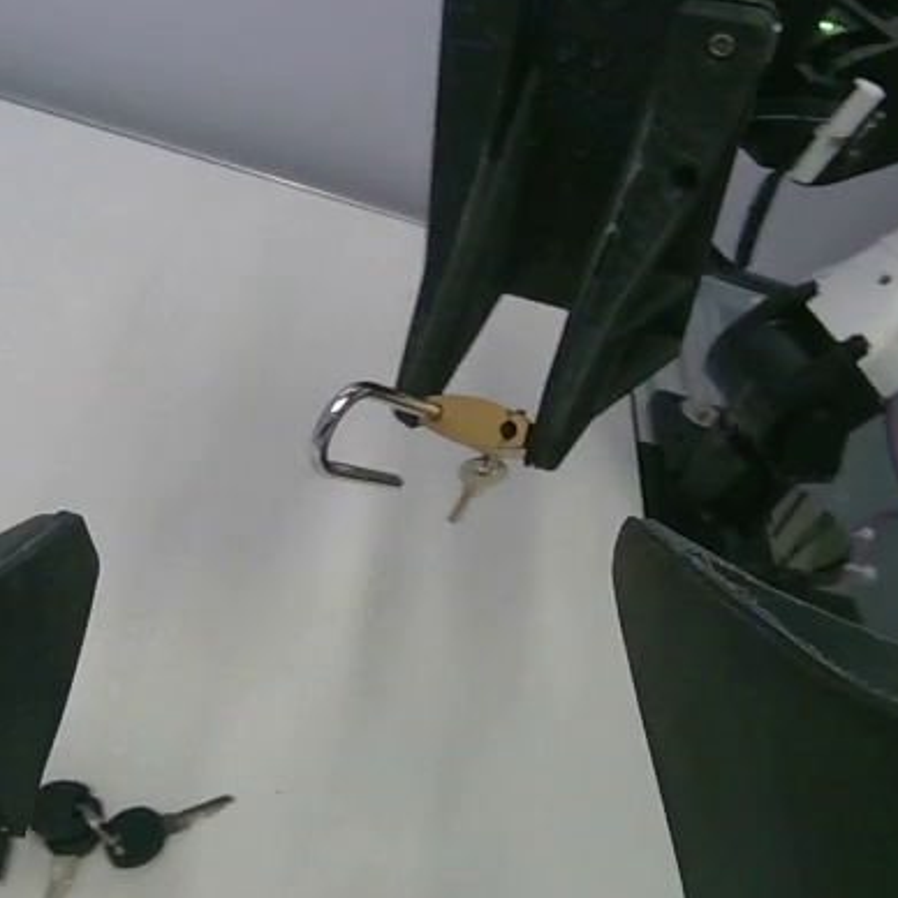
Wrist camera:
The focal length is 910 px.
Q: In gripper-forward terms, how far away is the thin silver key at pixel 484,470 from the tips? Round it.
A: 7 centimeters
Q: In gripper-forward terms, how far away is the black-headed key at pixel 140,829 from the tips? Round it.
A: 2 centimeters
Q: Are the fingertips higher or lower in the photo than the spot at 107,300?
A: Lower
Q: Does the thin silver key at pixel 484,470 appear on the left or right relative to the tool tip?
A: Right
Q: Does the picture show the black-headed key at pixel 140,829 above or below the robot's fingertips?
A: Below
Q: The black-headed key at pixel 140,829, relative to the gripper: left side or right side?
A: Left
